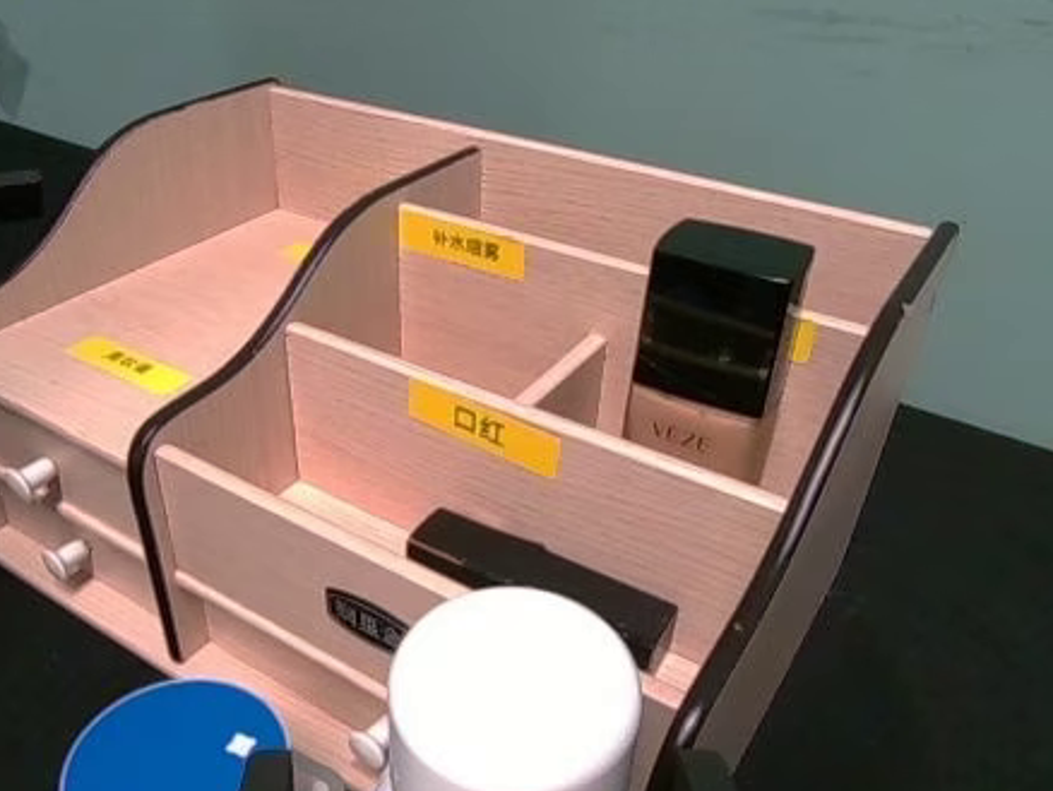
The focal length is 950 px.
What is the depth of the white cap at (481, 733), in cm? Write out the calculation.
True span ≈ 3.2 cm
Edge pixels: (390, 733), (635, 733)
Apparent span = 635 − 390 = 245 px
Distance from the camera = focal length × true span ÷ apparent span = 950 × 3.2 ÷ 245 = 12.4 cm
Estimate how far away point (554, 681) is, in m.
0.128
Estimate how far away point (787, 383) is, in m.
0.269
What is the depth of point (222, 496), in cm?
25.5
